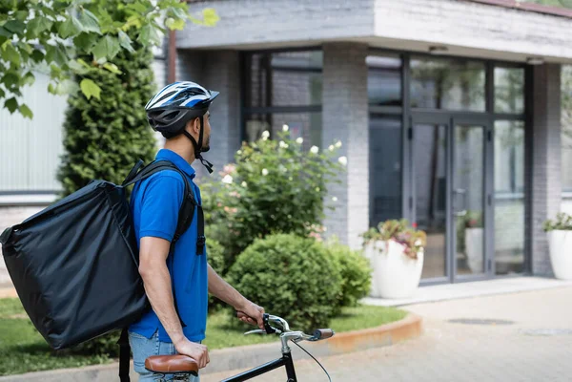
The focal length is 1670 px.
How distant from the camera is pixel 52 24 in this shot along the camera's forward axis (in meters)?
11.8

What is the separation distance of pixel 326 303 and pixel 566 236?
1032 centimetres

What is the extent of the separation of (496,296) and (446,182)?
2210 mm

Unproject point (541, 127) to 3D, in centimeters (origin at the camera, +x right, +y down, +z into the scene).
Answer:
(407, -101, 2662)

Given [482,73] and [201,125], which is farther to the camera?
[482,73]

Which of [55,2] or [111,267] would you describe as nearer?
[111,267]

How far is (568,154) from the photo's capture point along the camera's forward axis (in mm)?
29040

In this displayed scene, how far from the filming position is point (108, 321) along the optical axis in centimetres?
556

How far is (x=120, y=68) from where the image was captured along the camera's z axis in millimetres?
15826

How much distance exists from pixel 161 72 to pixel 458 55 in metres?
4.49

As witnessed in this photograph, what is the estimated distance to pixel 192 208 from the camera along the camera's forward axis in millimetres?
5745

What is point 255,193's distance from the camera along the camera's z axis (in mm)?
17784

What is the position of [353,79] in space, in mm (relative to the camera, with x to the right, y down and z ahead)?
(890, -1470, 22080)

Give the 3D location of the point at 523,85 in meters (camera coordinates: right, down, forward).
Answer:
(3.81, -1.69, 26.73)

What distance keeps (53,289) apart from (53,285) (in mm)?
17

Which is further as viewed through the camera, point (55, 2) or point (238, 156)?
point (238, 156)

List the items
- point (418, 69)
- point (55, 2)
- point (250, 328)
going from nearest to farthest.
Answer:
1. point (55, 2)
2. point (250, 328)
3. point (418, 69)

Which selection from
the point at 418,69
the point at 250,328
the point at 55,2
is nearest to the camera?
the point at 55,2

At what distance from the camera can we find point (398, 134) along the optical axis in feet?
76.7

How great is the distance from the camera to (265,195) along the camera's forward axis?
1771 centimetres

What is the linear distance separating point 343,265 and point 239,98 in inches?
282

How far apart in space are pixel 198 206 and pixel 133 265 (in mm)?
361

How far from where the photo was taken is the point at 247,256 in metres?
15.7
